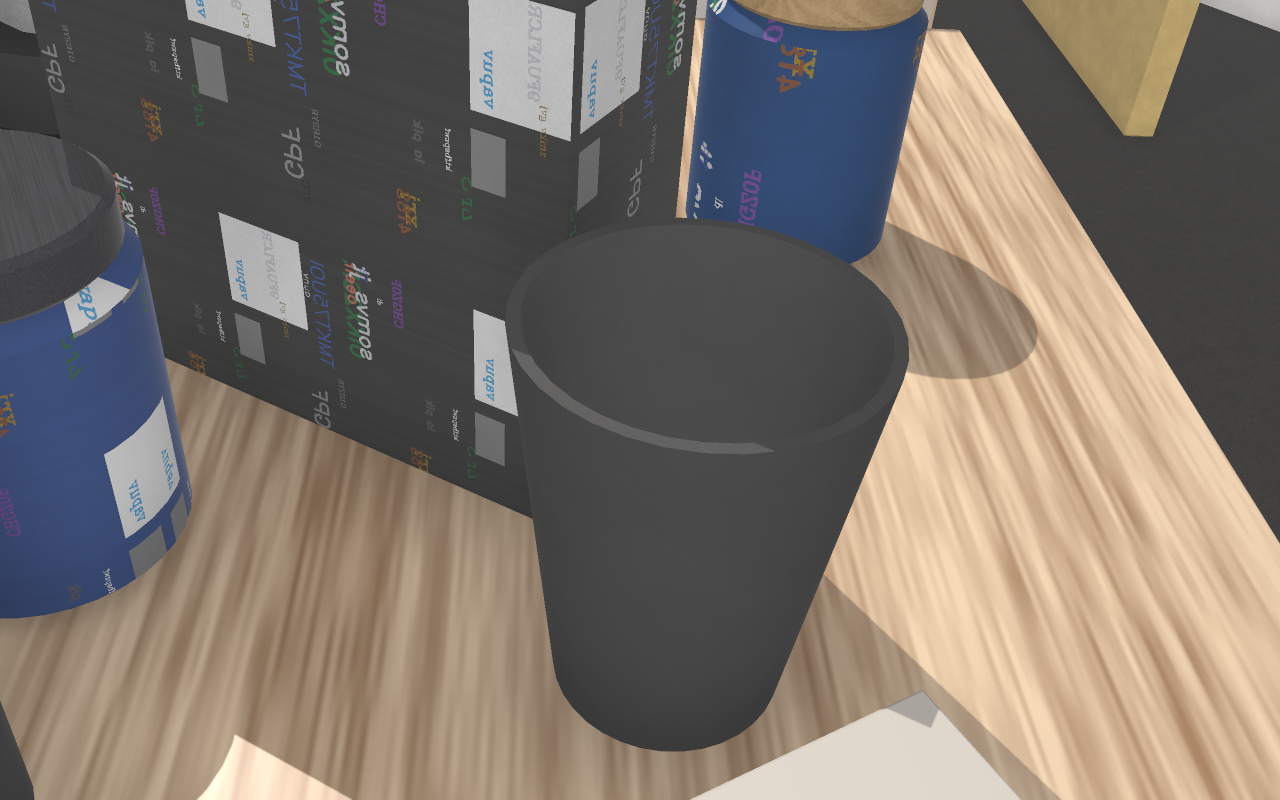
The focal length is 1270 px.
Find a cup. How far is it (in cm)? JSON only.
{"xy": [683, 523], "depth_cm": 24.3}
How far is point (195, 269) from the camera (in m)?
0.375
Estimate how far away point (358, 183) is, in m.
0.323
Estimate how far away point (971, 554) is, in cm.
36.4
